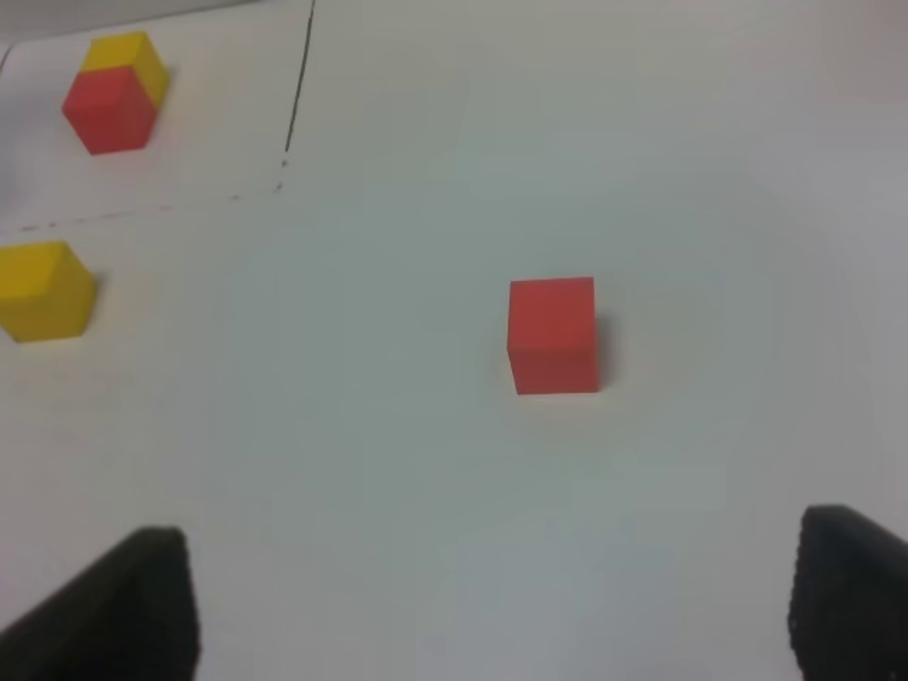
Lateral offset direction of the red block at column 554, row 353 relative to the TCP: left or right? Right.
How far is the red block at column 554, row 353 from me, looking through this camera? 39.5 cm.
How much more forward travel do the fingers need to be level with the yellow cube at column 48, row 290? 35.7 cm.
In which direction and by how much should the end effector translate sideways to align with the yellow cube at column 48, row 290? Left 21.4 cm.
